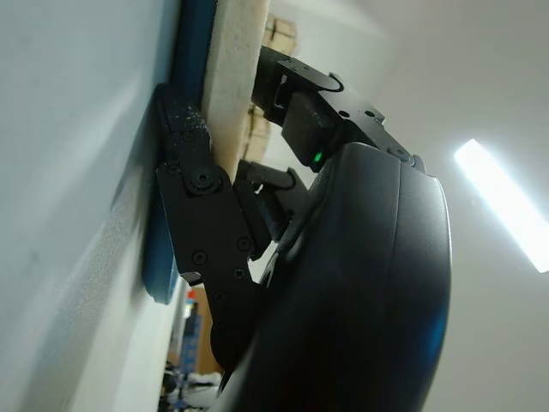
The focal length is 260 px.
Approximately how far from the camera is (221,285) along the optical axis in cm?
7.1

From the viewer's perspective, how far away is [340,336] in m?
0.051

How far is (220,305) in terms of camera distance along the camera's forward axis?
0.069m

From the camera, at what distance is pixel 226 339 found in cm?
6.7

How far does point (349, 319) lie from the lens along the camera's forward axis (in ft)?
0.168

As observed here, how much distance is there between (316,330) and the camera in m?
0.051

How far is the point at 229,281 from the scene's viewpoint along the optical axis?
71mm

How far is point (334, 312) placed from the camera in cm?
5.1
